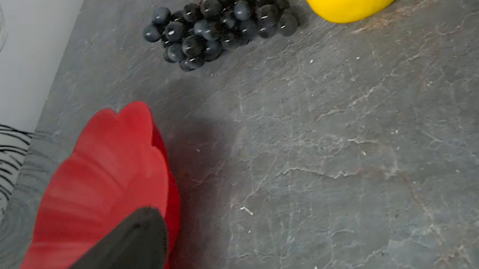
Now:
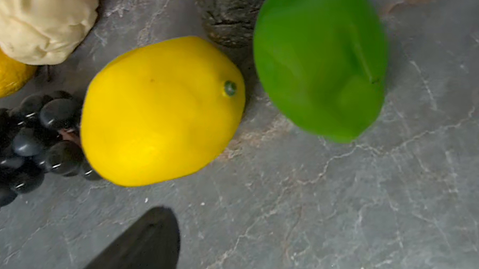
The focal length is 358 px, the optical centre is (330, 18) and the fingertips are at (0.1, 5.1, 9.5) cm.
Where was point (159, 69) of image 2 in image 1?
out of view
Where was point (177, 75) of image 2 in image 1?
out of view
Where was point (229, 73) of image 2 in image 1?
out of view
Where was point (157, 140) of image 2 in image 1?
out of view
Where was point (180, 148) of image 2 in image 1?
out of view
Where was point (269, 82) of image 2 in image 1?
out of view
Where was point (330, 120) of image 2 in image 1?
out of view
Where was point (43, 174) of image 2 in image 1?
[243, 37]
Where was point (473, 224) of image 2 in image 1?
out of view
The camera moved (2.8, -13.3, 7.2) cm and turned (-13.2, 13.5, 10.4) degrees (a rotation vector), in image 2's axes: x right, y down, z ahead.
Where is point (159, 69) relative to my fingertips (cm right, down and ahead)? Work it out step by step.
Same point in image 1: out of view, so can't triangulate
Depth by eye ≈ 15.6 cm
Right of the camera = (x − centre x) × depth ÷ focal length = (159 − 330) × 15.6 ÷ 358 = -7.5 cm
Down from the camera = (y − centre y) × depth ÷ focal length = (69 − 18) × 15.6 ÷ 358 = 2.2 cm
From the fingertips = (right, down, depth) − fingertips = (-7.5, 2.2, 15.6) − (0.1, 5.1, 9.5) = (-7.6, -2.9, 6.1) cm
Between the fingers? no
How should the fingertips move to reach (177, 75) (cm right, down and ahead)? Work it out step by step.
Same point in image 1: out of view, so can't triangulate
Depth by eye ≈ 15.6 cm
Right of the camera ≈ -6.7 cm
Down from the camera ≈ 2.3 cm
From the fingertips = (right, down, depth) − fingertips = (-6.7, 2.3, 15.6) − (0.1, 5.1, 9.5) = (-6.8, -2.8, 6.1) cm
Between the fingers? no
